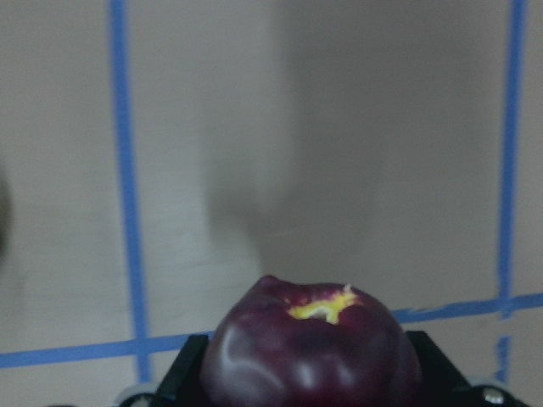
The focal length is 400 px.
[INFO] point (129,246) or point (223,387) in front: point (223,387)
[INFO] measured depth of point (468,312) (cm): 26.9
[INFO] camera-to-point (194,197) distance (cm): 24.1
[INFO] estimated depth of point (293,192) (cm): 24.5
[INFO] point-to-point distance point (468,312)–point (129,246) (cm): 22.7
[INFO] d(point (135,264), point (223,387)) (cm): 14.4
